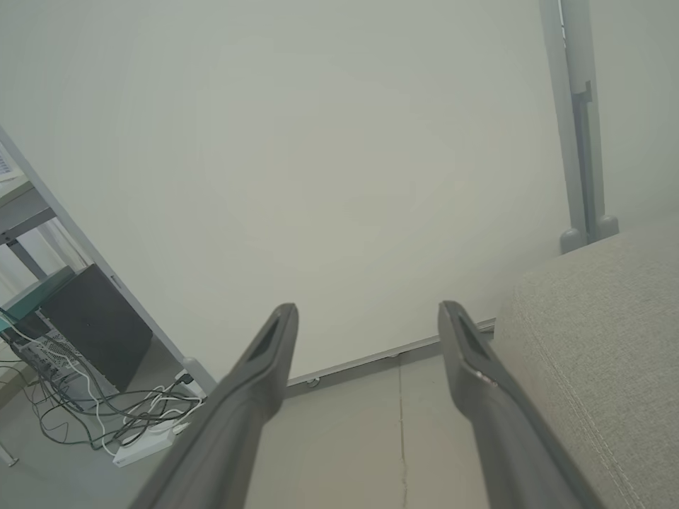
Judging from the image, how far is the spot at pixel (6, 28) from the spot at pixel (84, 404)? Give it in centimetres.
Roughly 133.7 cm in a straight line.
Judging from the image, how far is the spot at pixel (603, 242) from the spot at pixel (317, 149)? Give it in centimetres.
Roughly 48.6 cm in a straight line.
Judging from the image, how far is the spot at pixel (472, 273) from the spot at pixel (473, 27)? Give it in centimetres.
Roughly 45.3 cm in a straight line.
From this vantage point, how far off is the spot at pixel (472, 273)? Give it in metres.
Roughly 0.750 m from the viewpoint.
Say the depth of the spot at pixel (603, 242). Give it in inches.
The depth is 17.2 in.
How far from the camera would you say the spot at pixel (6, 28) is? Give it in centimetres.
It's about 61.7 cm away.
